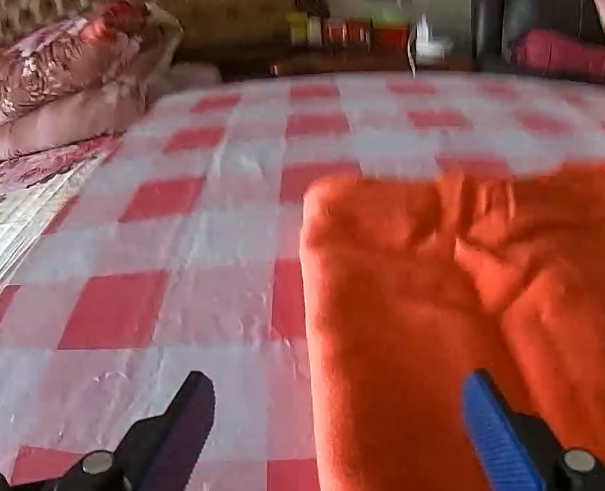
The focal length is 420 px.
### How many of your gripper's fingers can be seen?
Two fingers

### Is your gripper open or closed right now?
Your gripper is open.

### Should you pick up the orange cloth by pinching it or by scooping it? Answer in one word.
Pinching

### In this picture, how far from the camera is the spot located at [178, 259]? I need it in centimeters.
23.0 centimetres.

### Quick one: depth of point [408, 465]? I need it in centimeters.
10.9 centimetres.

